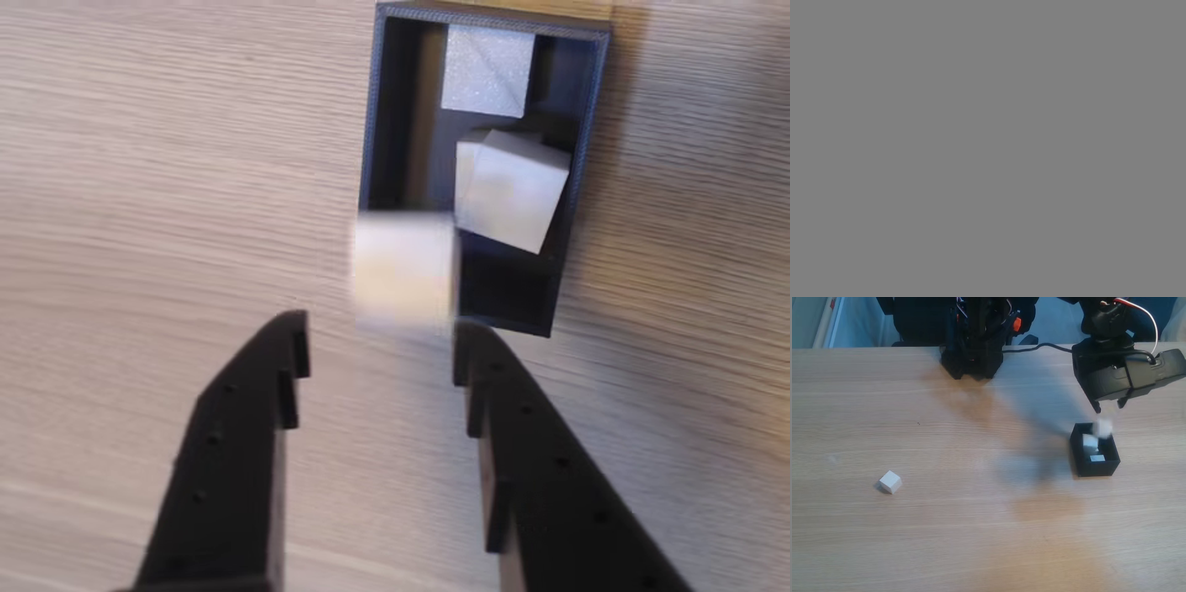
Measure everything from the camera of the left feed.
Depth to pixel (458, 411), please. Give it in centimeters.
17.7 centimeters.
